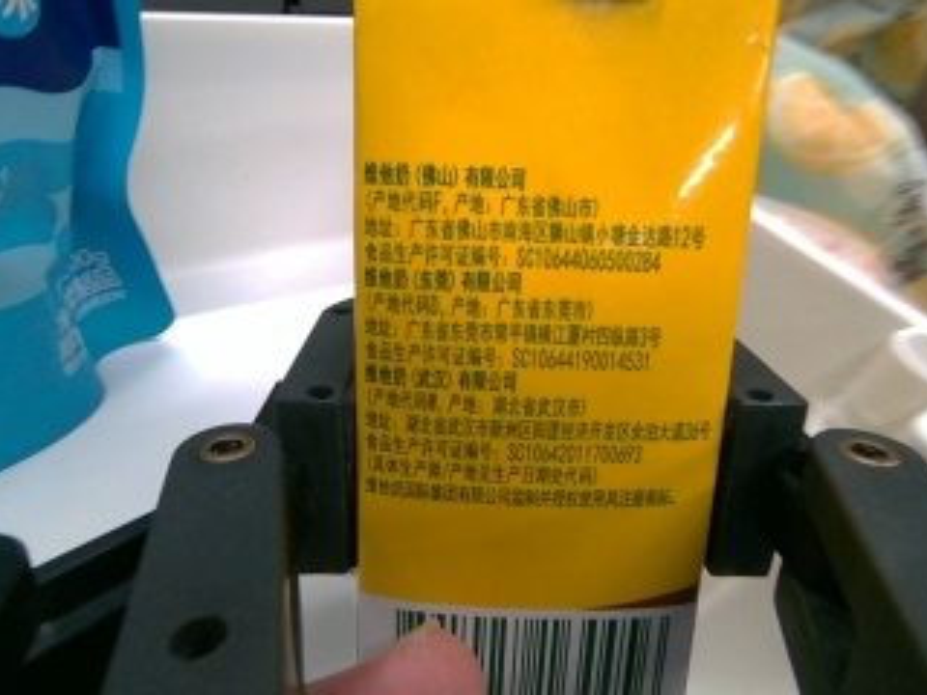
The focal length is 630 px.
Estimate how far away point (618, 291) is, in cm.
7.4
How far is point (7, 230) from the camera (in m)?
0.121
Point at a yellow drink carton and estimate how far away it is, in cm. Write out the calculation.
Position in the image: (551, 291)
Edges: (354, 347), (731, 347)
Span in pixels = 731 - 354 = 377 px
Real span ≈ 4.6 cm
Distance from the camera = focal length * real span / span in pixels = 630 * 4.6 / 377 = 7.7 cm
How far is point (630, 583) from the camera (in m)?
0.082
